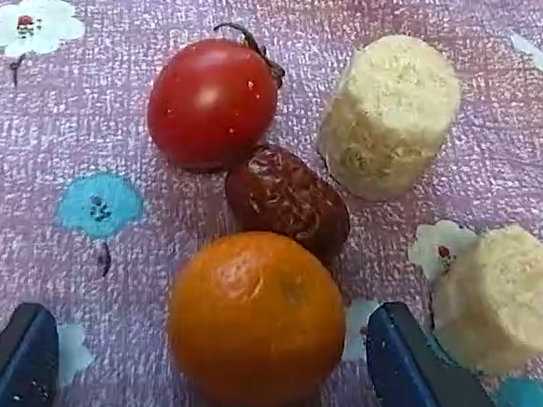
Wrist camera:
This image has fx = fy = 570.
Question: Suppose a robot drags the pale cylindrical chunk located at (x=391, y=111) a little to the right. Relative to the image, is that toward the centre or away from the centre?
Answer: Away from the centre

Question: Putting the tomato located at (x=211, y=106) into the spot the pale cylindrical chunk currently occupies means moving it which way in the image, right or left?
Answer: Right

